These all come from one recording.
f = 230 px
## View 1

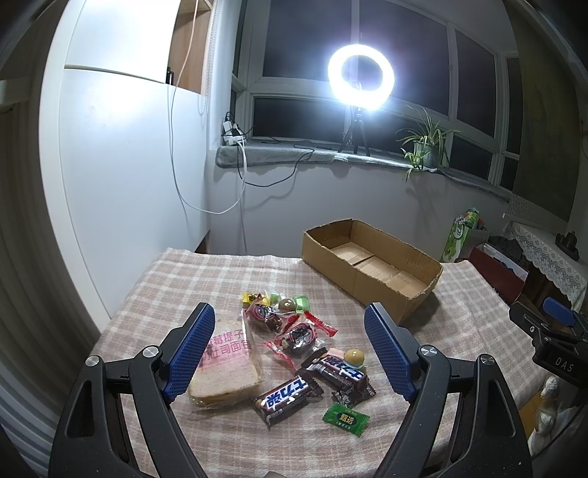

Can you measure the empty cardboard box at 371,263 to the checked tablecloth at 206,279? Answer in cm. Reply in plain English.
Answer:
Approximately 34.5 centimeters.
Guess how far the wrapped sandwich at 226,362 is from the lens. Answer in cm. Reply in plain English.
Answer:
Around 21.6 centimeters.
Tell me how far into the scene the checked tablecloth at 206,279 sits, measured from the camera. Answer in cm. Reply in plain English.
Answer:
Somewhere near 39.2 centimeters.
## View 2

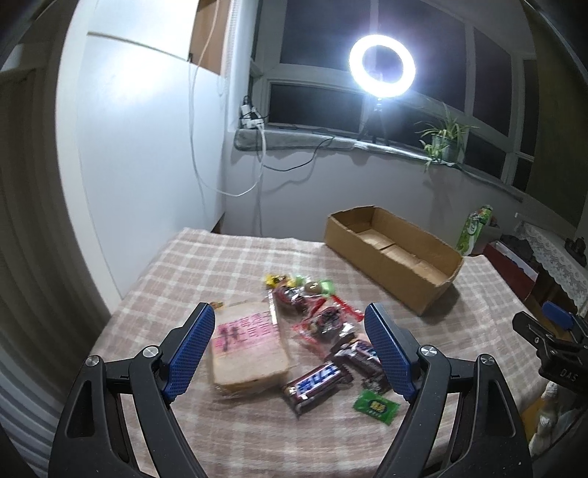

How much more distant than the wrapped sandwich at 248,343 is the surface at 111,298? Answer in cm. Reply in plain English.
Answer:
Around 3.4 centimeters, I think.
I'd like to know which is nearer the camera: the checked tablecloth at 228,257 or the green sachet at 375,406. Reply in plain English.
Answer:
Going with the green sachet.
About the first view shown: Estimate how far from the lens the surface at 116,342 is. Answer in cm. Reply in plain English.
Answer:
Around 23.4 centimeters.
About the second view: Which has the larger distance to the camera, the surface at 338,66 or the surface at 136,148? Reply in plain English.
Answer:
The farther one is the surface at 338,66.
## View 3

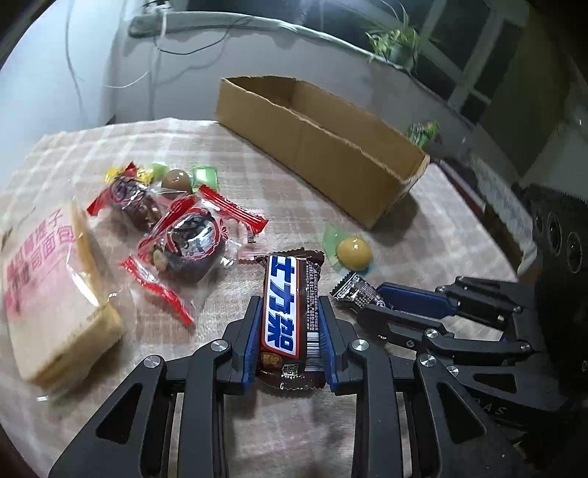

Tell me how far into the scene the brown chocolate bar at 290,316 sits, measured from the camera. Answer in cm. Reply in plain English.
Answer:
The brown chocolate bar at 290,316 sits about 10.5 centimeters away.
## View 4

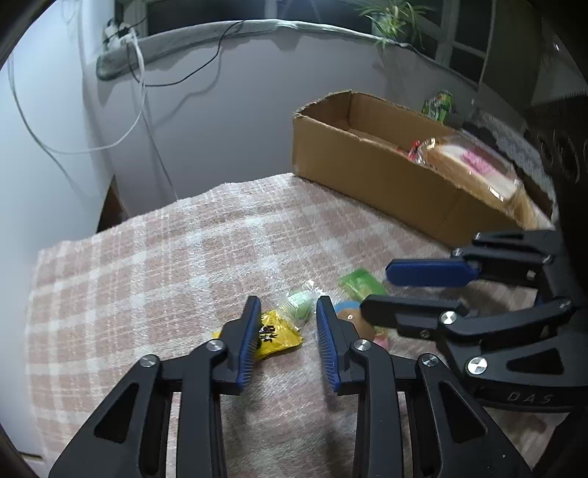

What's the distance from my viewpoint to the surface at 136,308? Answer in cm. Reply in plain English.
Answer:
The surface at 136,308 sits about 12.1 centimeters away.
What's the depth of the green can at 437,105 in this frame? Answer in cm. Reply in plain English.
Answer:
61.9 centimeters or so.
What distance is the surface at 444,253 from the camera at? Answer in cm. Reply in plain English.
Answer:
The depth is 16.6 centimeters.
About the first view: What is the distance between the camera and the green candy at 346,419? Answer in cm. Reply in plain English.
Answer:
It's 18.1 centimeters away.
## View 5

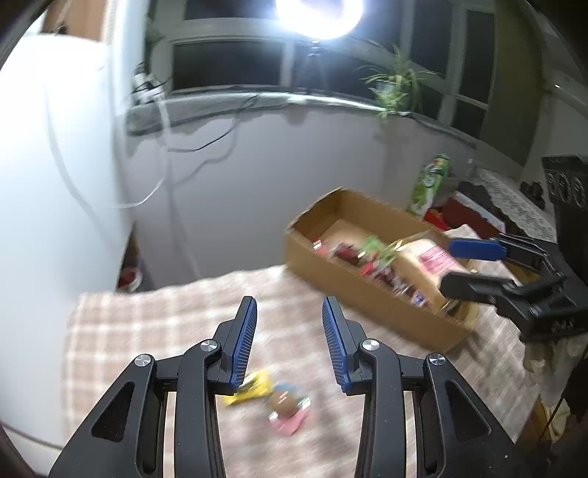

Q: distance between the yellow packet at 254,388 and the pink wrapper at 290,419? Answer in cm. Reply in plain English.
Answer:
They're about 4.5 centimeters apart.
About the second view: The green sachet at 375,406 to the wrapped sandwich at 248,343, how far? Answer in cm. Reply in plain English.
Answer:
roughly 15.0 centimeters
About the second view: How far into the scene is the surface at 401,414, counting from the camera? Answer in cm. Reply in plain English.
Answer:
Roughly 16.9 centimeters.
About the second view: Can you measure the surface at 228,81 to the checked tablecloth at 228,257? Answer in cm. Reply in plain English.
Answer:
Roughly 62.8 centimeters.
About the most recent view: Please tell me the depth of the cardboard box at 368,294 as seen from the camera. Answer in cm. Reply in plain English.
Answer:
The cardboard box at 368,294 sits about 23.1 centimeters away.
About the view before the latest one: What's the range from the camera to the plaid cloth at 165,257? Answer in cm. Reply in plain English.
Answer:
The camera is 14.7 centimeters from the plaid cloth at 165,257.
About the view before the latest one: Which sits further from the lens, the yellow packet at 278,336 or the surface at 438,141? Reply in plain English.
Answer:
The surface at 438,141 is further away.
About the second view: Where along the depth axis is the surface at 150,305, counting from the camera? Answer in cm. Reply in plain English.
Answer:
Roughly 27.2 centimeters from the viewpoint.
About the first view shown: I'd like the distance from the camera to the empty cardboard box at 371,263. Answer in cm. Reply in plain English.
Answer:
Roughly 47.6 centimeters from the viewpoint.
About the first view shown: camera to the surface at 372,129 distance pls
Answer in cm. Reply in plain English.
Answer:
About 137.3 centimeters from the camera.
